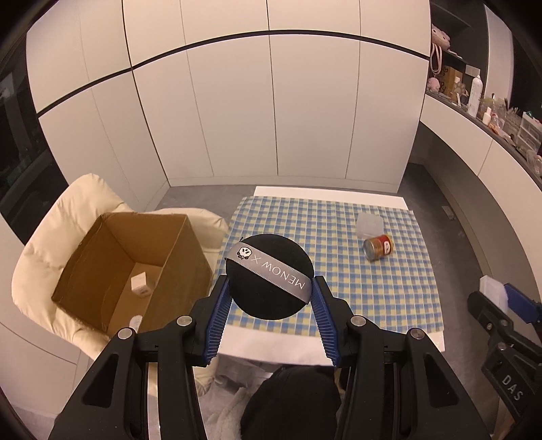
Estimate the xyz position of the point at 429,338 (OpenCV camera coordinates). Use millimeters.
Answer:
(63, 43, 56)

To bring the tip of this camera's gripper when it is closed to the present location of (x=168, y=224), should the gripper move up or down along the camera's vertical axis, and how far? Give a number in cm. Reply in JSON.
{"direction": "up", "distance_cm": 4.6}

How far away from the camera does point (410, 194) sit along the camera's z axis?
1.331 meters

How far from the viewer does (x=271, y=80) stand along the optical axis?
90.0 centimetres

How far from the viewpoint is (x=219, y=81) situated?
3.005 ft

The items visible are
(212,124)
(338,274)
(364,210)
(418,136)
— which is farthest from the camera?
(418,136)

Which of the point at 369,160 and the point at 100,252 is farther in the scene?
the point at 369,160

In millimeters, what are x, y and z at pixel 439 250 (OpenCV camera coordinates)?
(1050, 129, 979)

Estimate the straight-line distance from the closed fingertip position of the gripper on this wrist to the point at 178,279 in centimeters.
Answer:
28.0

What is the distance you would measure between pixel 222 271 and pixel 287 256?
1.316ft

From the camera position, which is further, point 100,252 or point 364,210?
point 364,210

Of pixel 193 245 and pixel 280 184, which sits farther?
pixel 280 184

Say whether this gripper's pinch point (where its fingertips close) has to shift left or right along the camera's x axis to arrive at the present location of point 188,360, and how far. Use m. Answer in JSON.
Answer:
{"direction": "left", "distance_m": 0.031}

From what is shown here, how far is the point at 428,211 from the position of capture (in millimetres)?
1203

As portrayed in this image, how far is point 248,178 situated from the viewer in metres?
1.425

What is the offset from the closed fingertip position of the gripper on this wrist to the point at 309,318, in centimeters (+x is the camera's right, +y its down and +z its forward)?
(8.4, 15.2, 27.7)

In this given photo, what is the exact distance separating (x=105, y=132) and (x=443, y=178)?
8.156ft

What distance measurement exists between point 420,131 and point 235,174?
5.608ft

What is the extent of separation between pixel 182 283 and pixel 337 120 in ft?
3.706

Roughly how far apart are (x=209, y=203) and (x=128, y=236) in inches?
36.77

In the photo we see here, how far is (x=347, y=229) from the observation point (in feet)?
1.843

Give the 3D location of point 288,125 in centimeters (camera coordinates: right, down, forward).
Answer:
(10.7, -60.8, 109.9)

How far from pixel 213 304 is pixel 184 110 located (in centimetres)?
134.0

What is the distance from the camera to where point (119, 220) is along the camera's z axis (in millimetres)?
423

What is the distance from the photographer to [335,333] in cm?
7.2

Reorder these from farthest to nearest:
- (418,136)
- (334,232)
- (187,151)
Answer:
(418,136), (187,151), (334,232)

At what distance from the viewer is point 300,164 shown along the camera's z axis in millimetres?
1296
